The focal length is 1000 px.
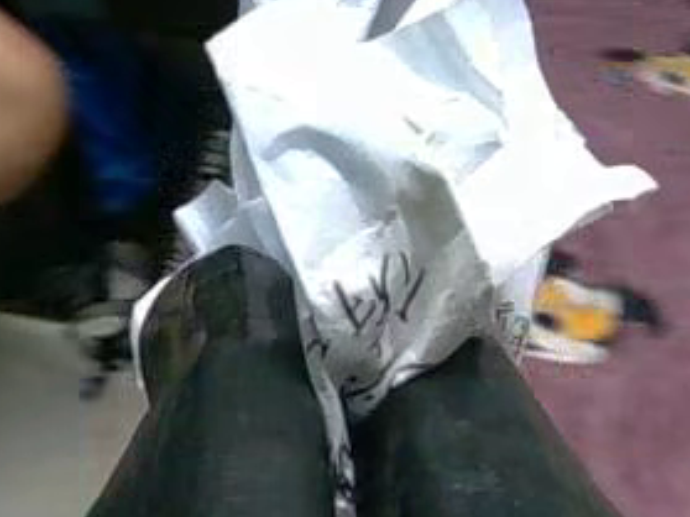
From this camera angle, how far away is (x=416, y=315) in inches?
2.81

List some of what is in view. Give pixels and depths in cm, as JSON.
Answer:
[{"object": "crumpled white paper", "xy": [374, 137], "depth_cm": 7.5}]

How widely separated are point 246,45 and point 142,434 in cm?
3.3

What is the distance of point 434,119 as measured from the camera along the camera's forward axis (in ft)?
0.259

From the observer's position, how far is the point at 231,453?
0.062m

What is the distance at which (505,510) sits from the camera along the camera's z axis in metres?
0.063

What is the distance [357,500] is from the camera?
0.071 meters

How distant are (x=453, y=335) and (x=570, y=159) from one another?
2.0 cm

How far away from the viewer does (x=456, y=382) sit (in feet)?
0.231

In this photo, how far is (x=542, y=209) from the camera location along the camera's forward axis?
0.256 ft

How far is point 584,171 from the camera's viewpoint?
8.2cm

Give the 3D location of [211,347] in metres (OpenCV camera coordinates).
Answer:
(-0.009, 0.006, 0.069)

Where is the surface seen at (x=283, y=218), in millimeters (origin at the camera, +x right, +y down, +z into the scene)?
(-5, -3, 74)

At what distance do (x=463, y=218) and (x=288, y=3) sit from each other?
0.089 feet
